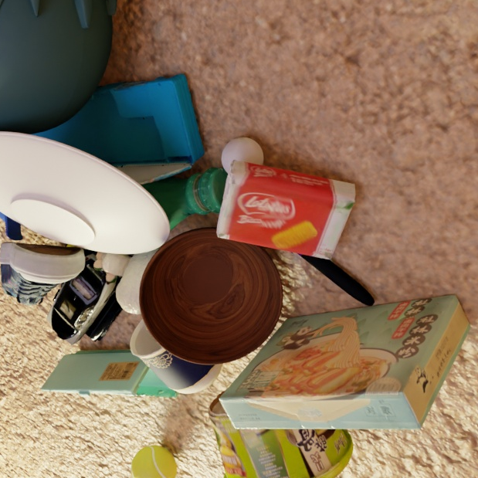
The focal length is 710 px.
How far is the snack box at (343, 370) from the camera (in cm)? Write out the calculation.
Endpoints: (221, 395), (452, 365)
Actual size ≈ 21.6 cm
Size in the image = sqrt((452 - 221)^2 + (395 - 365)^2) = 233 px
Depth = focal length * actual size / size in the image = 710 * 21.6 / 233 = 65.8 cm
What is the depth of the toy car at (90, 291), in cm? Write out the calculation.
Endpoints: (108, 273), (62, 339)
Actual size ≈ 10.4 cm
Size in the image = sqrt((108 - 62)^2 + (339 - 273)^2) = 80 px
Depth = focal length * actual size / size in the image = 710 * 10.4 / 80 = 92.3 cm
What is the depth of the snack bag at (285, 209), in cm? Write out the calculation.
Endpoints: (223, 196), (347, 222)
Actual size ≈ 11.7 cm
Size in the image = sqrt((347 - 223)^2 + (222 - 196)^2) = 127 px
Depth = focal length * actual size / size in the image = 710 * 11.7 / 127 = 65.4 cm
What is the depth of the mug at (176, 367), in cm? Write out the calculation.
Endpoints: (130, 340), (211, 384)
Actual size ≈ 10.9 cm
Size in the image = sqrt((211 - 130)^2 + (384 - 340)^2) = 92 px
Depth = focal length * actual size / size in the image = 710 * 10.9 / 92 = 84.1 cm
